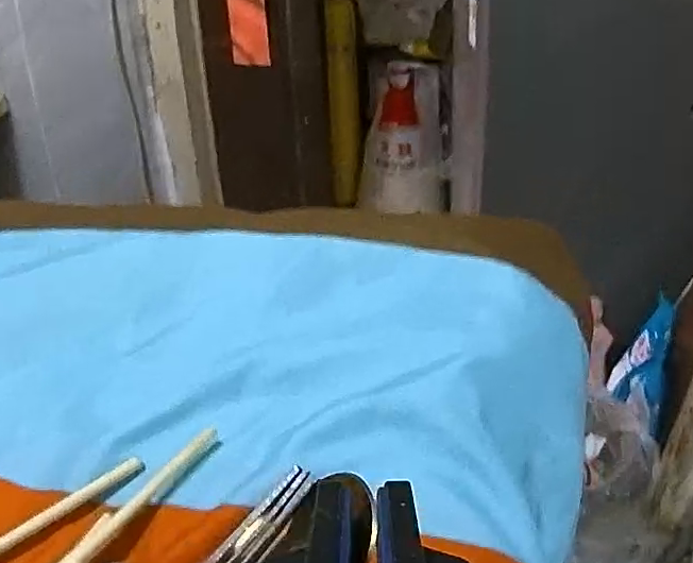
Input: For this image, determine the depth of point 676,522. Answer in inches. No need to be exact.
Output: About 38 in
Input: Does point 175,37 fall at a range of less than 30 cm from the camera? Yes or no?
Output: No
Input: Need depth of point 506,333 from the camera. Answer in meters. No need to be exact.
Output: About 0.27 m
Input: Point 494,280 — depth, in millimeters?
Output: About 297 mm
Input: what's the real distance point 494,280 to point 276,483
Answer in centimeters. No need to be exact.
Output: About 14 cm
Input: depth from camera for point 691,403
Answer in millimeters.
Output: About 875 mm
